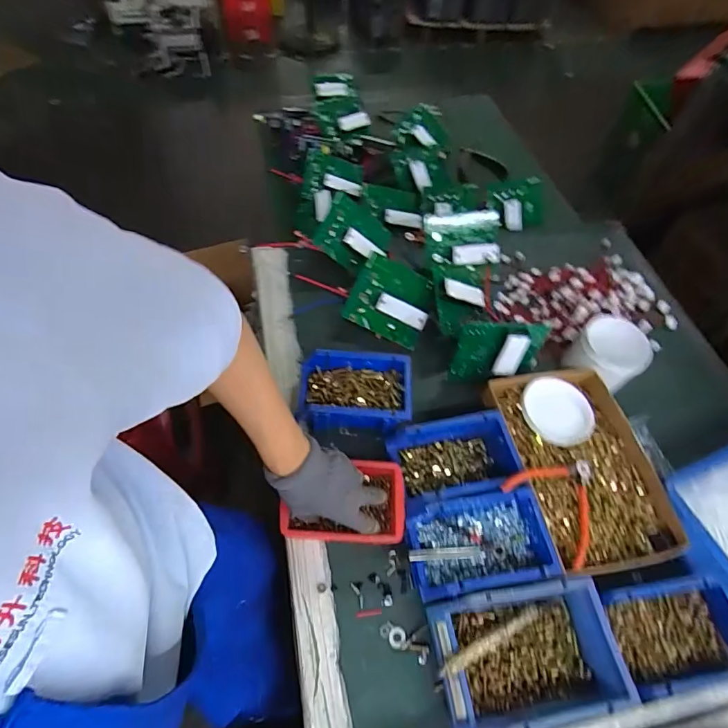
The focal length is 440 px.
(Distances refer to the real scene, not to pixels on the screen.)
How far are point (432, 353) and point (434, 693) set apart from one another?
1.470 feet

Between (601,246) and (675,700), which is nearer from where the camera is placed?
(675,700)

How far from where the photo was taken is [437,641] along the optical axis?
1.556ft

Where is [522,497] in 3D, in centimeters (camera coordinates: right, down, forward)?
(19.6, 16.5, 54.2)

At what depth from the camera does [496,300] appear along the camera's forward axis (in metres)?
0.77

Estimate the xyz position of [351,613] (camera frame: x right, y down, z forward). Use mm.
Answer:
(-16, 300, 522)

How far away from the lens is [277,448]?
0.46 meters

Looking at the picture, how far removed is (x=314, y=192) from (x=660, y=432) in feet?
2.62

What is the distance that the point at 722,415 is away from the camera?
0.72 meters

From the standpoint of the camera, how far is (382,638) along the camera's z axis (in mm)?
511

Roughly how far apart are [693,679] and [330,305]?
659mm

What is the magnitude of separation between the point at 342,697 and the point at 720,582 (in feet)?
1.47

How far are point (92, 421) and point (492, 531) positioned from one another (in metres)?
0.50

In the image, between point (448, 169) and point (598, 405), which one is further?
point (448, 169)

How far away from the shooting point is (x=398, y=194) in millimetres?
943

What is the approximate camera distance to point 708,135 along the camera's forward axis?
1.73 m

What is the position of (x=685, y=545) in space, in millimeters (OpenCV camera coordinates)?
(384, 217, 524)

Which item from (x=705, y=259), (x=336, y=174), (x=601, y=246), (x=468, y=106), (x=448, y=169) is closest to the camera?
(x=601, y=246)

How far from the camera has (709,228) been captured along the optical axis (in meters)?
1.90

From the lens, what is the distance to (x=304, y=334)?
72.4 cm

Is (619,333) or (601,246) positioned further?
(601,246)

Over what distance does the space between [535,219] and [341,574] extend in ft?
2.68

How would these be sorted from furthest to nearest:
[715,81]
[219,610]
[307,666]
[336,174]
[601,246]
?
[715,81] > [336,174] > [601,246] > [307,666] > [219,610]
